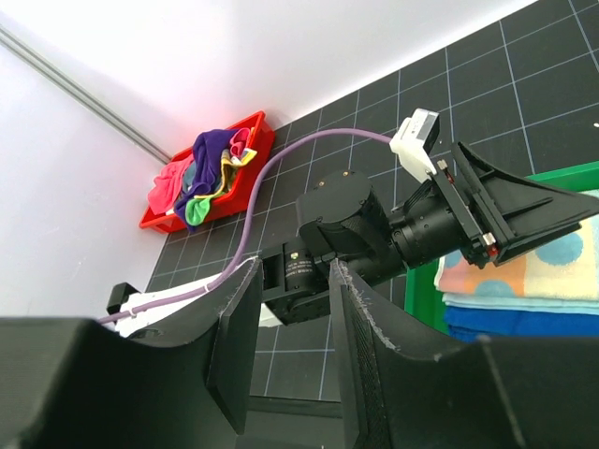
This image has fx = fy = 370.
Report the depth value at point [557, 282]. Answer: 37.3 centimeters
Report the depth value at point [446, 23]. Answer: 74.6 centimeters
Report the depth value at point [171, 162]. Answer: 123.5 centimeters
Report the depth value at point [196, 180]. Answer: 99.5 centimeters
